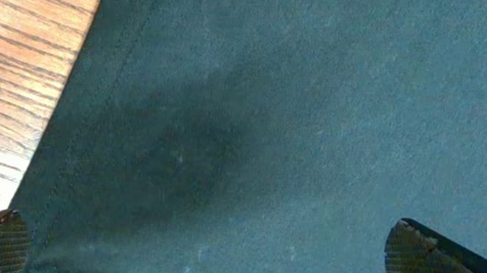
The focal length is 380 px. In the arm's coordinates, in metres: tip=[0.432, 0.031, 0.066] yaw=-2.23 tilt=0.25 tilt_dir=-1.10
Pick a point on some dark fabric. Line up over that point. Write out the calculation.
Dark fabric: at (323, 90)
Spot straight below the gripper: (189, 137)
Gap right in the picture ≈ 0.059 m
Gap up in the picture ≈ 0.020 m
Picture right, in the arm's axes = (cos(yaw), sin(yaw)) = (cos(-2.23), sin(-2.23)) = (-0.612, -0.790)
Picture up, in the arm's axes = (-sin(yaw), cos(yaw)) = (0.790, -0.612)
Move = gap right × picture right + gap up × picture up = 0.059 × (-0.612, -0.790) + 0.020 × (0.790, -0.612) = (-0.020, -0.059) m
Goal = tip + move = (0.432, 0.031) + (-0.020, -0.059) = (0.412, -0.028) m
Distance to move = √((-0.020)² + (-0.059)²) = 0.062 m
Lined up already (within 0.02 m)? 0.062 ≥ 0.02, so no
